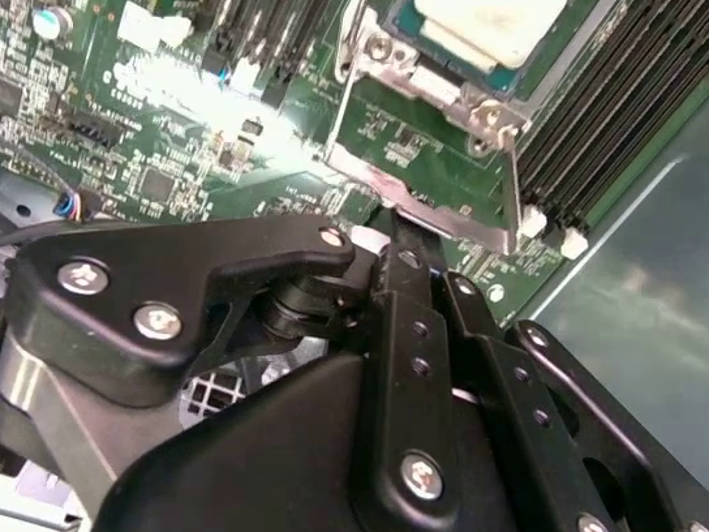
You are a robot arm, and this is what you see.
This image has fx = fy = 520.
If you measured from the camera, would pixel (624, 472) or pixel (502, 294) be closer? Reply in plain English. Between pixel (502, 294) and pixel (624, 472), the nearer to the camera turns out to be pixel (624, 472).
is pixel (296, 301) further away than 0.15 m from cam no
What depth would a depth sensor at the camera report for pixel (532, 204)? Use meters. Reply in plain English. The distance from the camera to pixel (532, 204) is 0.194 m.
the depth at pixel (316, 210)? Use meters. Reply in plain English. From the viewpoint of this photo, pixel (316, 210) is 0.207 m away.
How far is pixel (624, 472) from pixel (482, 125)? Use meters. Reply in plain English. A string stretched from pixel (624, 472) to pixel (482, 125) would measure 0.125 m.
distance from pixel (502, 294) to pixel (593, 359)? Use meters. Reply in plain English. Going straight from pixel (502, 294) to pixel (593, 359) covers 0.052 m.
